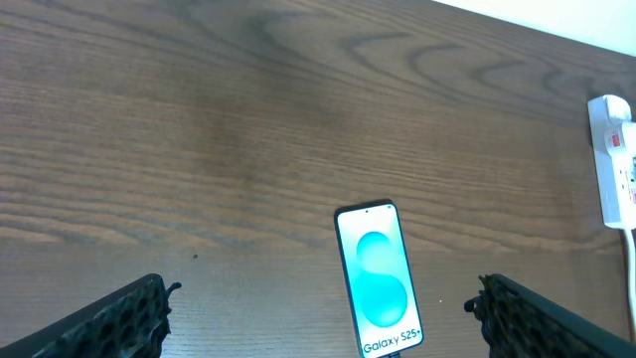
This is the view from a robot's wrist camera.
If I'm looking through this camera, how far away is the phone seen at [390, 332]? A rough figure will do. Say it as you would aloud.
Answer: Three hundred forty-two millimetres.
I'm aiming for the phone seen at [390, 332]: left or right from here?
Answer: Right.
How far is the phone seen at [390, 332] displaced vertically from the end effector's aim, in the end effector frame? A rough figure will do. Say it as you would aloud.
Answer: Down by two hundred twenty-four millimetres.
